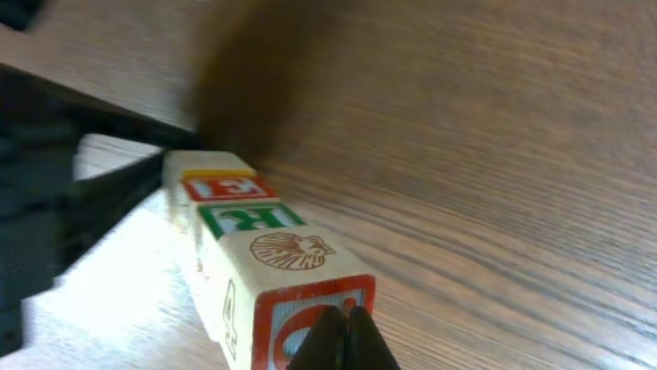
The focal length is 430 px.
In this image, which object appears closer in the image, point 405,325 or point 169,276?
point 405,325

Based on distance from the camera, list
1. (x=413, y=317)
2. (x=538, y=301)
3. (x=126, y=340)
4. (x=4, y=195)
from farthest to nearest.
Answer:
(x=126, y=340) → (x=413, y=317) → (x=538, y=301) → (x=4, y=195)

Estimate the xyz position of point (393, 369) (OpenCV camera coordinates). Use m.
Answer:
(0.010, 0.028, 0.066)

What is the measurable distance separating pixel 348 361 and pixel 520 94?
0.397 feet

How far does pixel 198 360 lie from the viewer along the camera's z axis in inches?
9.37

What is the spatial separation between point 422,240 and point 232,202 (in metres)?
0.081

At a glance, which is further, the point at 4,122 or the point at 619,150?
the point at 619,150

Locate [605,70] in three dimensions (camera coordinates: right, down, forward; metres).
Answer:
(0.095, -0.039, 0.142)

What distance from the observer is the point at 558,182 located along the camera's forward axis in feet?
0.508

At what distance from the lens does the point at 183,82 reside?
0.669ft

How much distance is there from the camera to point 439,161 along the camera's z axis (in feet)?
0.553

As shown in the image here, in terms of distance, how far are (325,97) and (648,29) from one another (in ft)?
0.380

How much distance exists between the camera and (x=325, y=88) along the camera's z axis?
0.589 ft

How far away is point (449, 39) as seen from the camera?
0.158 metres

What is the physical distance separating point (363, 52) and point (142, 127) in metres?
0.092

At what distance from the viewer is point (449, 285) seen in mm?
178

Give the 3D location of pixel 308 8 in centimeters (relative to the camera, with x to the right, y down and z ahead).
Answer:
(-0.8, -7.3, 17.5)

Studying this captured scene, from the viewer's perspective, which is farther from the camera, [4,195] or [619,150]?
[619,150]

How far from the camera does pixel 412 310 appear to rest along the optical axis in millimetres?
187

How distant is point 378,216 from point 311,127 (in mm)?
48

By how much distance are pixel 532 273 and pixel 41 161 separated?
167 millimetres

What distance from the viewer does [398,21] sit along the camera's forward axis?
0.535 feet

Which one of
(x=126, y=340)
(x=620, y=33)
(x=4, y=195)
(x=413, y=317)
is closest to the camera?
(x=4, y=195)
